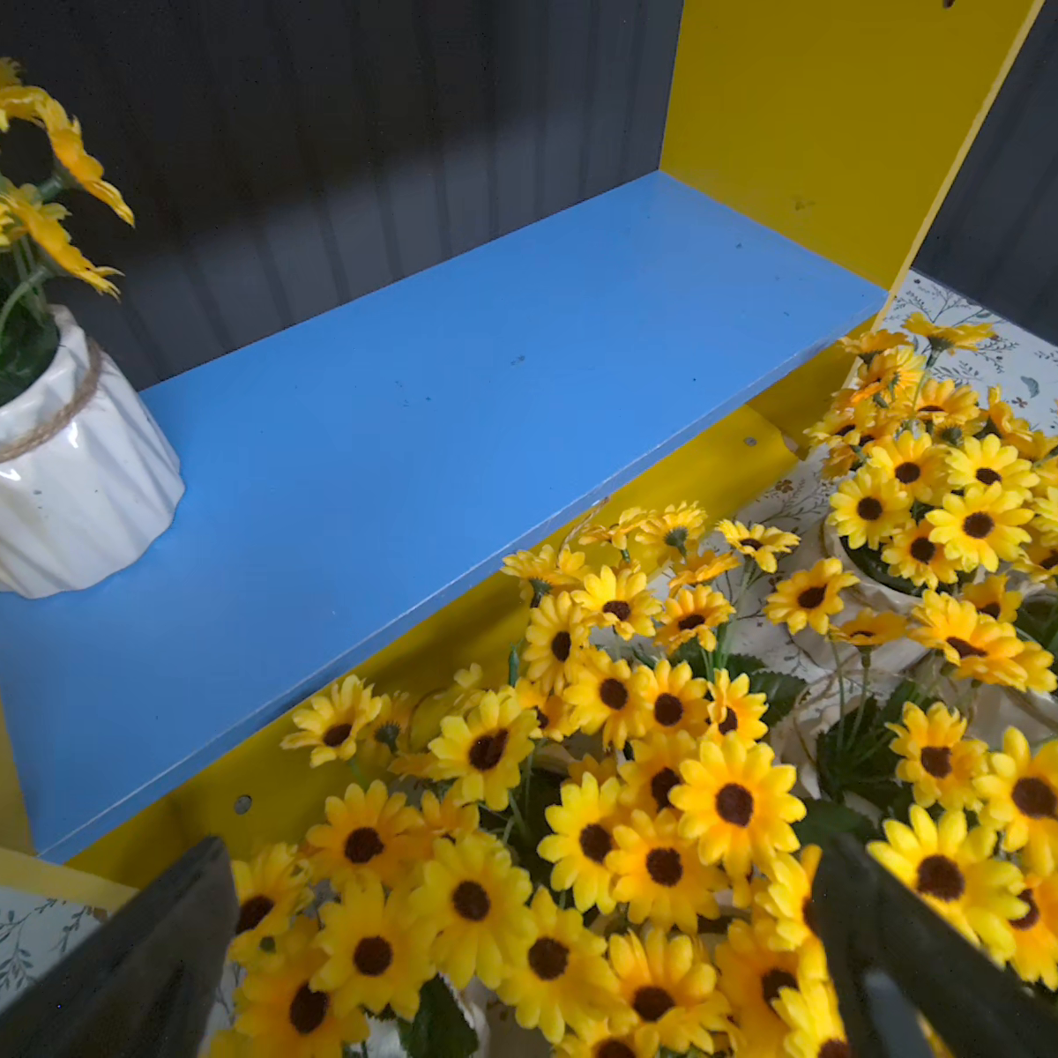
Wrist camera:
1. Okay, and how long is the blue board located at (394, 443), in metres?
Around 0.490 metres, longest side.
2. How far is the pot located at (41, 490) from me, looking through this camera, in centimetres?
Maybe 21.4 centimetres.
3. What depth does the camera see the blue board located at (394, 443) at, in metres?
I'd estimate 0.299 metres.
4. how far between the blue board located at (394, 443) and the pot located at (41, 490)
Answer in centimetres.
Close to 14.1 centimetres.
